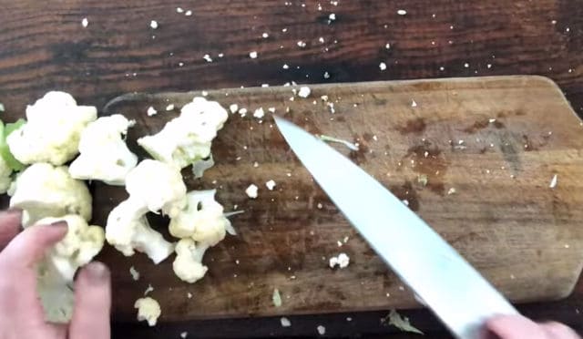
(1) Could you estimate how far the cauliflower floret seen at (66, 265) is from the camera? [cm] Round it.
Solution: 78 centimeters
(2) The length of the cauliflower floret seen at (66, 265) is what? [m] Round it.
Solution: 0.07 meters
